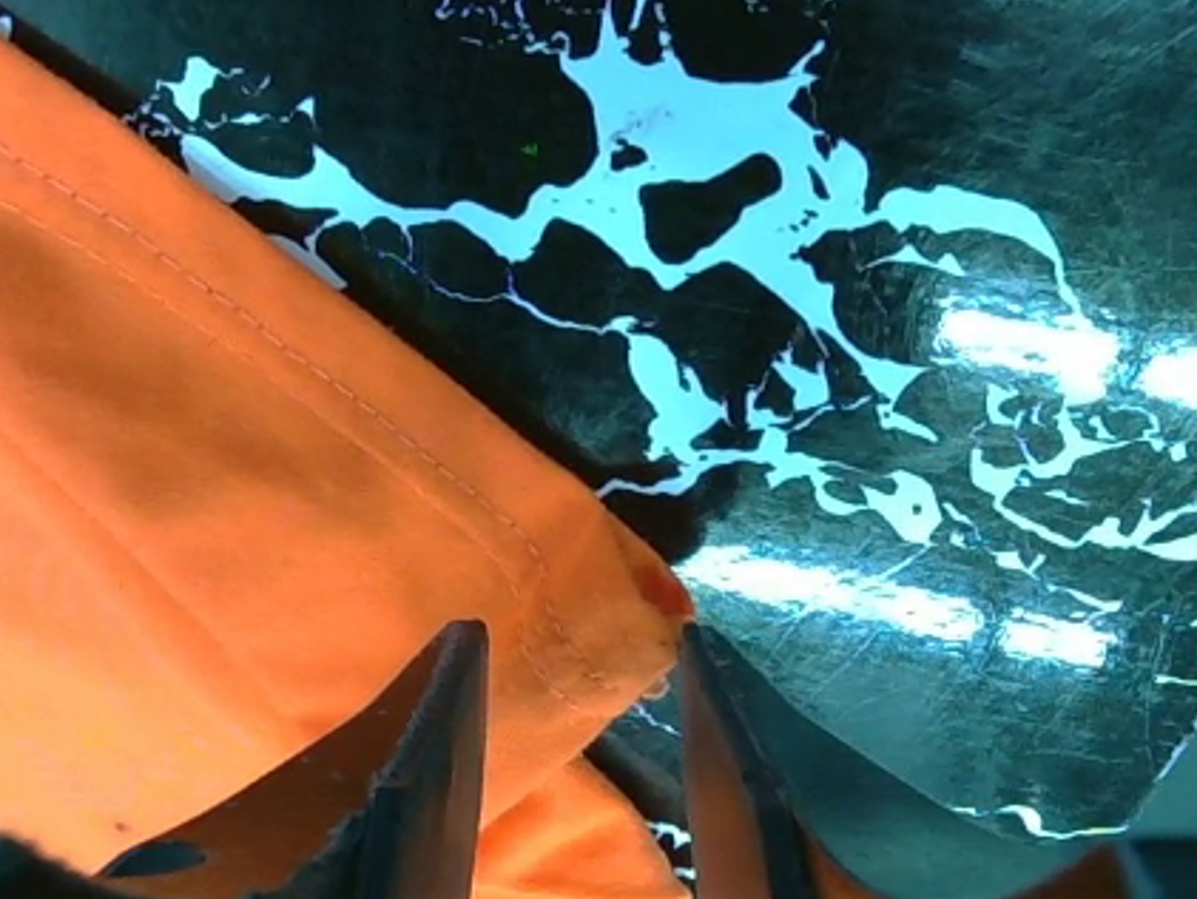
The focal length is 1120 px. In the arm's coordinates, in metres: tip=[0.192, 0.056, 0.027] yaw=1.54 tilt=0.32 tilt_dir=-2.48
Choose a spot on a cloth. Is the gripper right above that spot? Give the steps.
Cloth: pixel (75, 510)
Spot straight below the gripper: (597, 602)
Gap right in the image: about -0.083 m
Gap up in the image: about 0.003 m
Image right, in the arm's axes = (cos(yaw), sin(yaw)) = (cos(1.54), sin(1.54)) = (0.031, 1.000)
Image up, in the arm's axes = (-sin(yaw), cos(yaw)) = (-1.000, 0.031)
Move = gap right * image right + gap up * image up = -0.083 * (0.031, 1.000) + 0.003 * (-1.000, 0.031) = (-0.006, -0.083) m
Target = tip + move = (0.192, 0.056) + (-0.006, -0.083) = (0.186, -0.027) m
Distance to move = sqrt((-0.006)^2 + (-0.083)^2) = 0.083 m
Lined up (within 0.02 m)? 0.083 >= 0.02, so no
